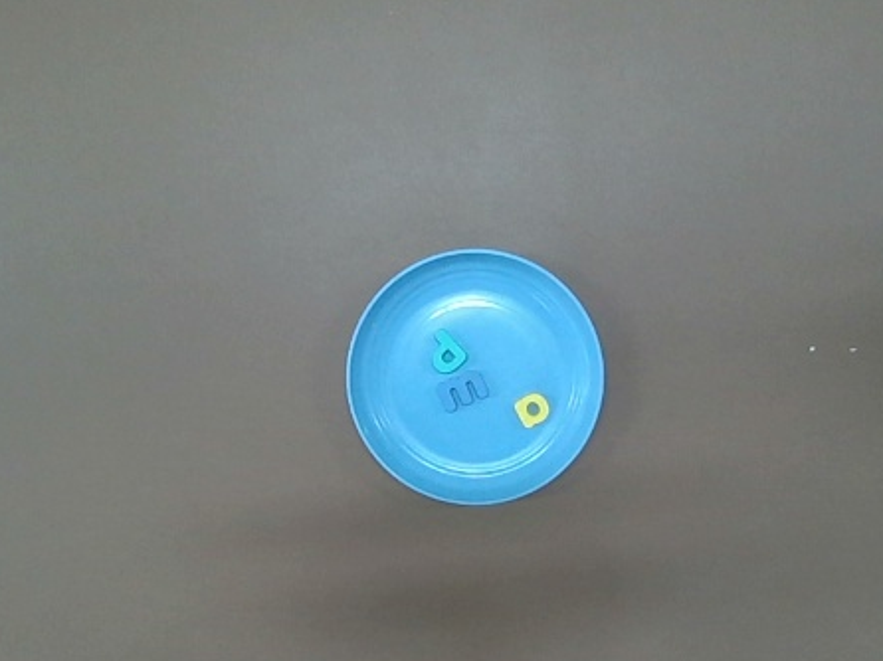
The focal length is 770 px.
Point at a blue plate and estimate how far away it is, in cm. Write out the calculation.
Pixel: (474, 355)
Opposite edges: (347, 377), (602, 377)
Apparent span = 602 - 347 = 255 px
Physical span ≈ 19.6 cm
Distance from the camera = focal length × physical span / apparent span = 770 × 19.6 / 255 = 59.2 cm
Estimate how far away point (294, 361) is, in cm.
61.2
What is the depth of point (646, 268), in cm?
59.6
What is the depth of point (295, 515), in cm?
63.6
